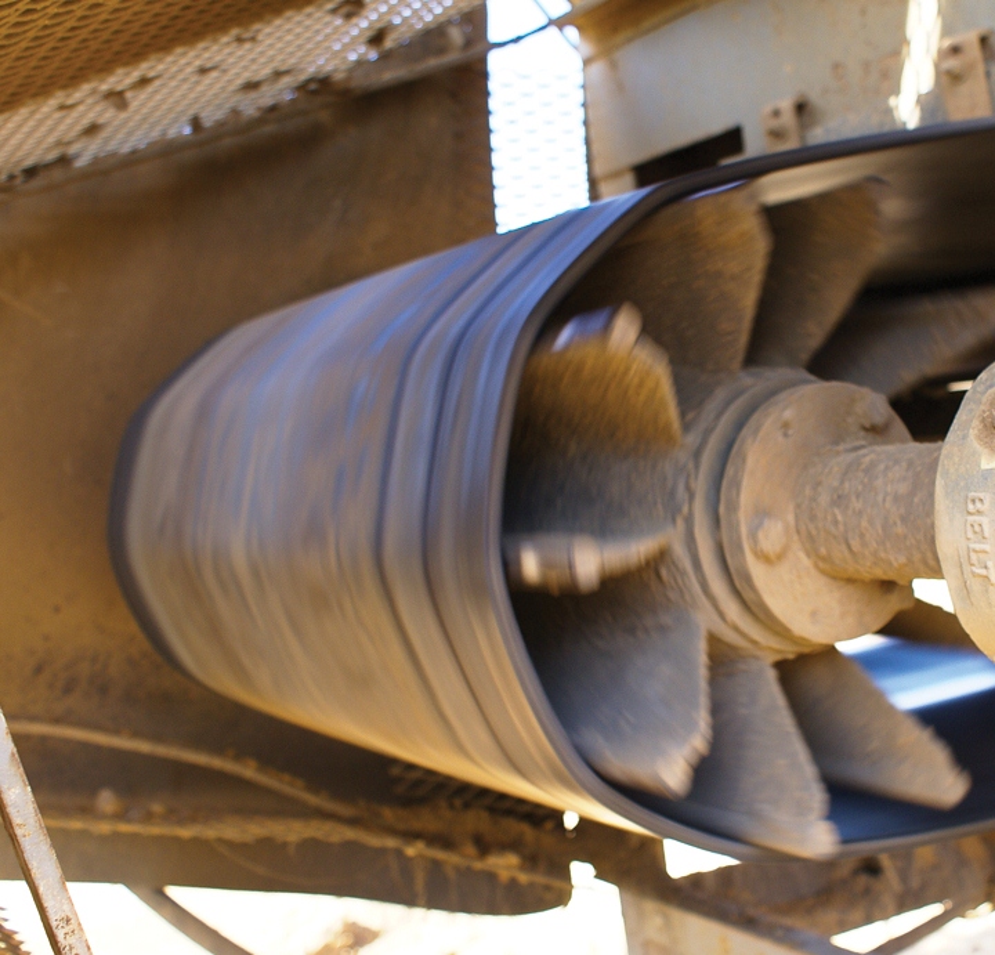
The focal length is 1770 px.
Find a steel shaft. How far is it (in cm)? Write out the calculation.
Position in the image: (871, 513)
Endpoints: (796, 521), (933, 506)
Span in the image = sqrt((933 - 796)**2 + (521 - 506)**2) = 138 px
Physical span ~ 8.5 cm
Depth = focal length * physical span / span in the image = 1770 * 8.5 / 138 = 109.0 cm
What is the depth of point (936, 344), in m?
1.366
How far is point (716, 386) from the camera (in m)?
1.217
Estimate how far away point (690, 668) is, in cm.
112.8
